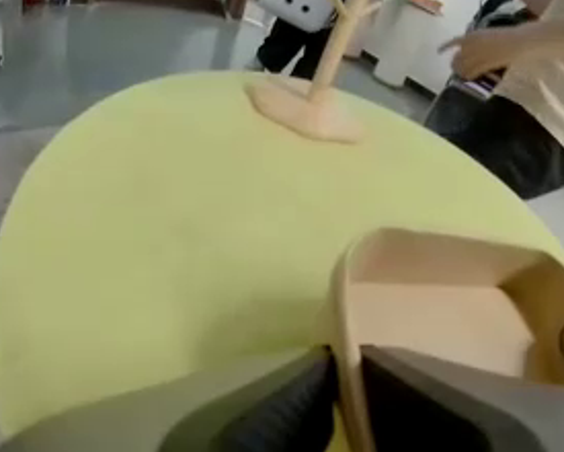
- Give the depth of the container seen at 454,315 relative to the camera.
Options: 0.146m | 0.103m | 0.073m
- 0.146m
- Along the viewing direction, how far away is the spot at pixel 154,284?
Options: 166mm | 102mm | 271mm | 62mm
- 166mm
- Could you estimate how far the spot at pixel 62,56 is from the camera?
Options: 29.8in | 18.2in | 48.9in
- 48.9in
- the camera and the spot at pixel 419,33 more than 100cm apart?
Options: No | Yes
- Yes
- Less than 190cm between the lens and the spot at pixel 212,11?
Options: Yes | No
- No
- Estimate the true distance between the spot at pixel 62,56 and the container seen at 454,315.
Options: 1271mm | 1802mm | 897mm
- 1802mm
